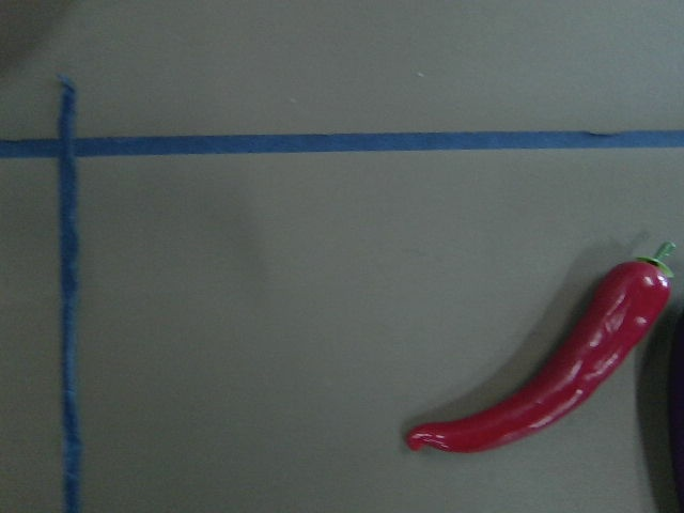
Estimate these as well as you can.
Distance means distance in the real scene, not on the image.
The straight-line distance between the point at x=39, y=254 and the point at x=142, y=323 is 2.6 in.
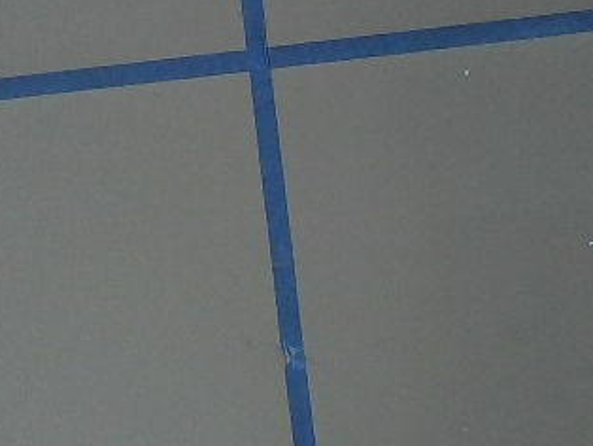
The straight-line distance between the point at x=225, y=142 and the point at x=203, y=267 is 2.3 in.
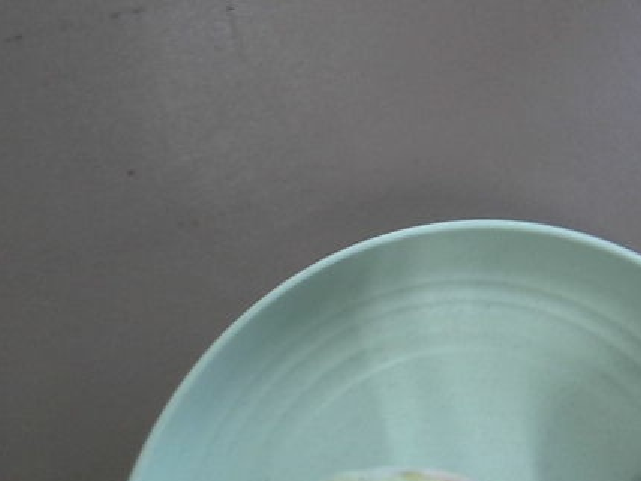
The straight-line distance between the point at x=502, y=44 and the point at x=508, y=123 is 1.2 in.
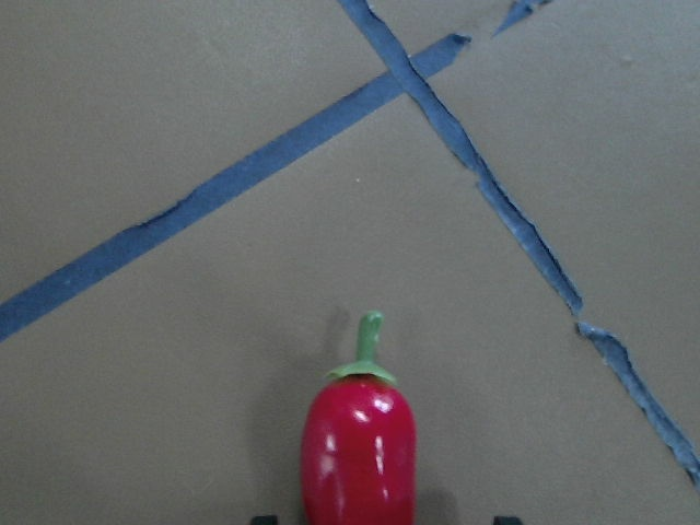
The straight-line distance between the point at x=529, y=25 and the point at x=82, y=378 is 7.9 in.
